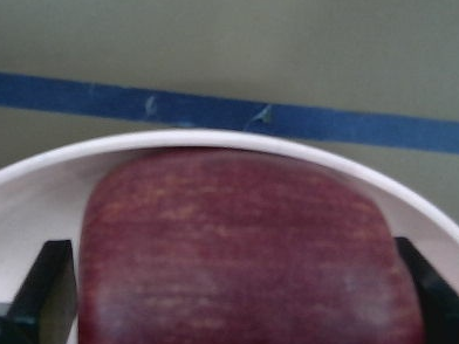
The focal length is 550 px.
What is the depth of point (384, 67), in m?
0.146
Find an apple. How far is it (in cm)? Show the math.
Position in the image: (244, 279)
Edges: (80, 277), (409, 277)
Size in the image = 409 - 80 = 329 px
Real size: about 6.6 cm
Depth = focal length * real size / size in the image = 550 * 6.6 / 329 = 11.0 cm
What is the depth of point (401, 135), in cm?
15.4
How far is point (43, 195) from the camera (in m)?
0.148
